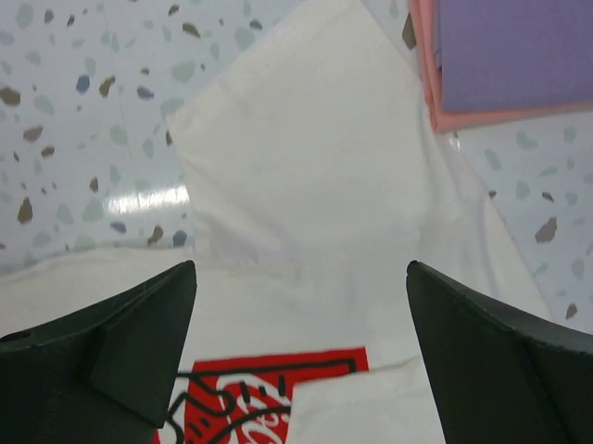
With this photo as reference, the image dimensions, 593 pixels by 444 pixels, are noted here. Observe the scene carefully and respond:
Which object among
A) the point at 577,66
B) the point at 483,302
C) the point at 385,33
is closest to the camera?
the point at 483,302

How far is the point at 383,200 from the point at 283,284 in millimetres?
109

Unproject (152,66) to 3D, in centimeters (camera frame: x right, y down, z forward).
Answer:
(-12.7, -13.6, 30.2)

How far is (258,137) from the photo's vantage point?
11.78 inches

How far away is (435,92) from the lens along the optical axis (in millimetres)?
258

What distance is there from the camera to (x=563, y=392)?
6.0cm

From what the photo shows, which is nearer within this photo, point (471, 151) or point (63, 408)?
point (63, 408)

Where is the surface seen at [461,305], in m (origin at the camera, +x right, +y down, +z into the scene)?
(0.043, 0.021, 0.098)

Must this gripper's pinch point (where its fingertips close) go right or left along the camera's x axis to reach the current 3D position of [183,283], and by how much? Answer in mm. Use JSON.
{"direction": "left", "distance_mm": 43}

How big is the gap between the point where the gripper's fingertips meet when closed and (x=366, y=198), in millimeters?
160

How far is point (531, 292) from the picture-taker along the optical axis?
289 millimetres

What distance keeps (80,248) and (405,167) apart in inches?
11.51

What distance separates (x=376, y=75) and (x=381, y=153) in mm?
61

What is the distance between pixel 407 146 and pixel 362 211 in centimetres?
6.2

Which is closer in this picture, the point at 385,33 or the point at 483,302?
the point at 483,302

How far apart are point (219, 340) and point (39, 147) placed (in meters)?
0.235

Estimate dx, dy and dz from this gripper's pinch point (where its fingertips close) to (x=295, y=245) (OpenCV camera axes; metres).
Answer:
(-0.006, -0.003, 0.156)

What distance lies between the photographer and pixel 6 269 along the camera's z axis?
336mm

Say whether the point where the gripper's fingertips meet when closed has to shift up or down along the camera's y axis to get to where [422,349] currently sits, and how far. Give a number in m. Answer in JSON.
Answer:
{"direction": "down", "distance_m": 0.026}

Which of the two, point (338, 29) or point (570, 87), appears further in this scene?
point (338, 29)

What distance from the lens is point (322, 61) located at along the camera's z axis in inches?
11.33

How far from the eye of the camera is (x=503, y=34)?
0.230 m

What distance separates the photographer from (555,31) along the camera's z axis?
227 millimetres

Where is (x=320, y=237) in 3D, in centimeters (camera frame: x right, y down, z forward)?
(1.3, 0.8, 30.2)

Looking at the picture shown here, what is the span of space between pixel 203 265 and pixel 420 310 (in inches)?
8.81

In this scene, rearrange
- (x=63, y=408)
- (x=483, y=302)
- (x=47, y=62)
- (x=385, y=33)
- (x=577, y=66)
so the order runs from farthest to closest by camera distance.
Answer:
(x=47, y=62), (x=385, y=33), (x=577, y=66), (x=483, y=302), (x=63, y=408)

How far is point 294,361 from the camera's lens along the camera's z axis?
31.5cm
